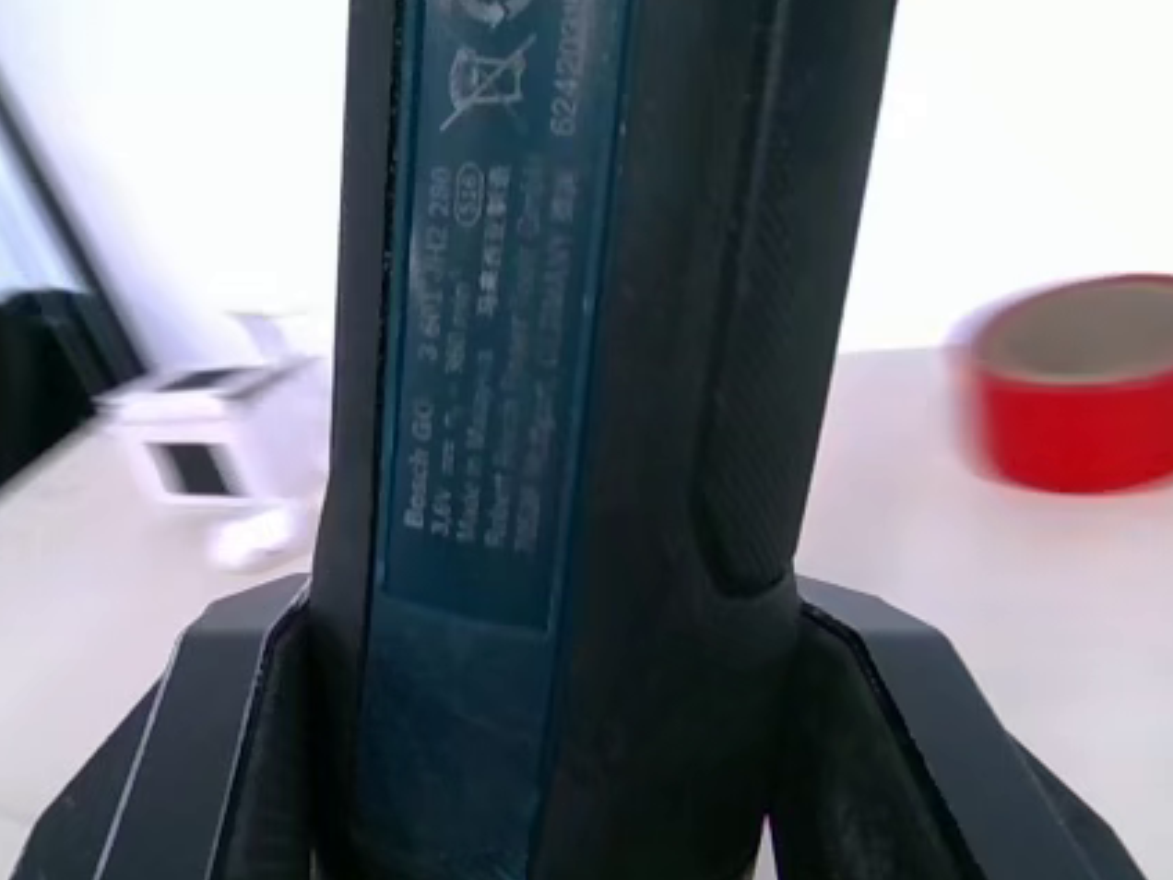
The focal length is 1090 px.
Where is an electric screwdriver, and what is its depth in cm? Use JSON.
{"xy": [601, 220], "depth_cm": 6.2}
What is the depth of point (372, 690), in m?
0.075
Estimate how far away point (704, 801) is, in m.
0.076
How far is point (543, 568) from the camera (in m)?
0.068
